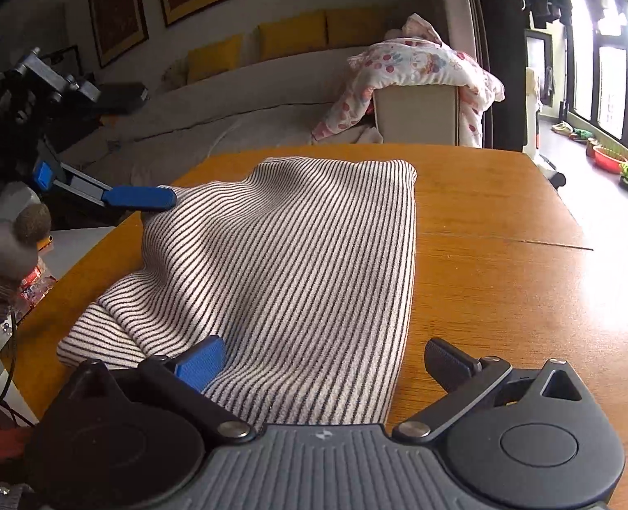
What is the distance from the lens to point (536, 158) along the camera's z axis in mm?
1385

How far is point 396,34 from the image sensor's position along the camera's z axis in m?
1.035

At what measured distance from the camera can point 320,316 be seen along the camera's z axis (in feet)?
0.527

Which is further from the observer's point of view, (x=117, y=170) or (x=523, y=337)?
(x=117, y=170)

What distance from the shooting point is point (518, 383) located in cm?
7.0

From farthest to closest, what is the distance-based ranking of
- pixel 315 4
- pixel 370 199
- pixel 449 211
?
pixel 315 4
pixel 449 211
pixel 370 199

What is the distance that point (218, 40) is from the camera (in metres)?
1.523

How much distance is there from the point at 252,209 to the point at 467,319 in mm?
172

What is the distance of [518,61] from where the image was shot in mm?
867

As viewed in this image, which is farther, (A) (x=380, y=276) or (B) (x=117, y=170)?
(B) (x=117, y=170)

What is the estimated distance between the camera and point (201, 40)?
154.6 centimetres

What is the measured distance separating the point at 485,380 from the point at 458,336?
0.326ft

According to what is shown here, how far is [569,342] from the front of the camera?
5.40 inches

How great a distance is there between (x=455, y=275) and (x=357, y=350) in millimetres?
109

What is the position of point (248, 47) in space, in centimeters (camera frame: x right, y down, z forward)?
(-40.1, -124.9, 150.7)

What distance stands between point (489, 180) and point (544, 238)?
0.412ft

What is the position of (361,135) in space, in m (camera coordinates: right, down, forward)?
(0.137, -0.350, 0.839)
